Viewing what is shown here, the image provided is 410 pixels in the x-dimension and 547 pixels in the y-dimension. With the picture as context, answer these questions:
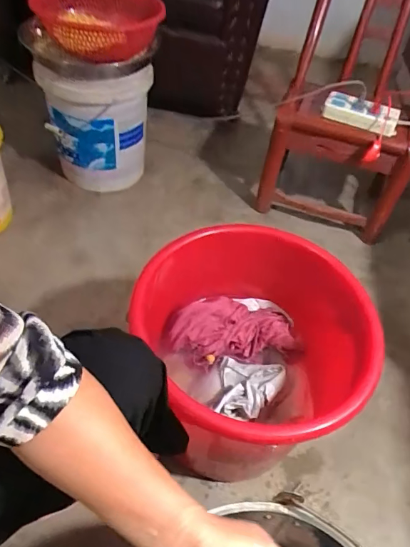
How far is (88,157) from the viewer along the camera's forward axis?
1132mm

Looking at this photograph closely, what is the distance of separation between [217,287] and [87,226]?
0.499 meters

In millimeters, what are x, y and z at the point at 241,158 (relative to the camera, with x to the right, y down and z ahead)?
(120, -375, 1414)

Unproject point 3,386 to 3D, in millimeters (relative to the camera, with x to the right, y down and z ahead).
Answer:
(-159, 89, 336)

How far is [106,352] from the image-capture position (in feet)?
1.438

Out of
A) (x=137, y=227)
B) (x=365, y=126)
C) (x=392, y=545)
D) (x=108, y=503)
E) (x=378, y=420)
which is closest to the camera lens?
(x=108, y=503)

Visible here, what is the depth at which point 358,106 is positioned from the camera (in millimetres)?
1112

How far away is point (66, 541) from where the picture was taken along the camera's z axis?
0.692 meters

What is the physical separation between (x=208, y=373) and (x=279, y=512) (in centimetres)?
26.3

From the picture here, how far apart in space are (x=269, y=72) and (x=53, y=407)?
1999 millimetres

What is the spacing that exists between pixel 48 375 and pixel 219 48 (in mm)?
1244

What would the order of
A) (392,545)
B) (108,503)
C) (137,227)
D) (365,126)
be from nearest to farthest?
(108,503) → (392,545) → (365,126) → (137,227)

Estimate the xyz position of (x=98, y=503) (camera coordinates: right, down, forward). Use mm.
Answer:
(-88, 188, 342)

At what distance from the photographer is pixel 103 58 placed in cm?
96.9

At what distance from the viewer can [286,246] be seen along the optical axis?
2.389ft

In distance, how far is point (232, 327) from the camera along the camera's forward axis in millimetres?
748

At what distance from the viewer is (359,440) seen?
85.5 centimetres

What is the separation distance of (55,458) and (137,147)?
3.239 ft

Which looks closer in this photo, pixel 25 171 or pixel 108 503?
pixel 108 503

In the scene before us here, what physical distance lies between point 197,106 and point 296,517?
1.290 meters

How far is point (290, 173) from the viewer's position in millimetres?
1512

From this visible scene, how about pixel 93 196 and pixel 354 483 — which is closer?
pixel 354 483
